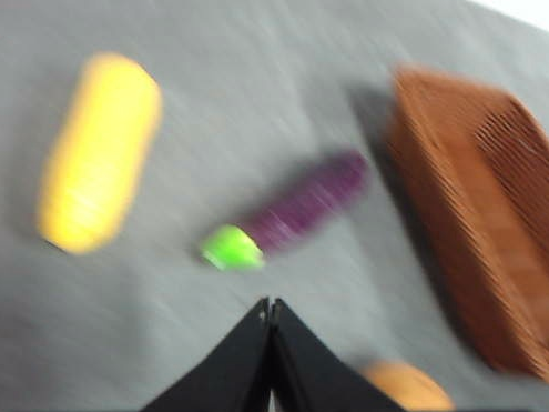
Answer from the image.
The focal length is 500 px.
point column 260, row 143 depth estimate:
39.9 cm
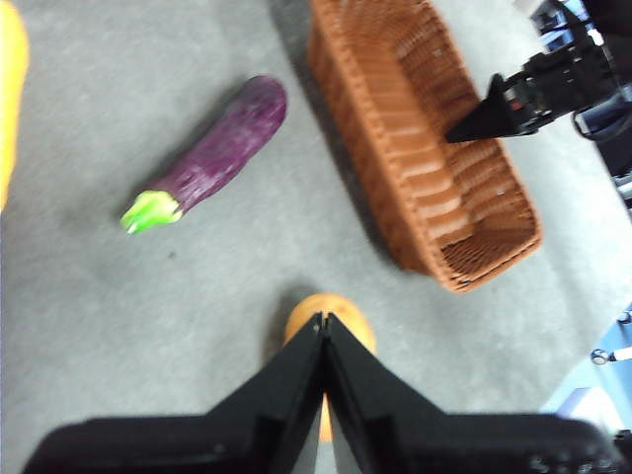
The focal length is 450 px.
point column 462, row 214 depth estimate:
47.3 cm
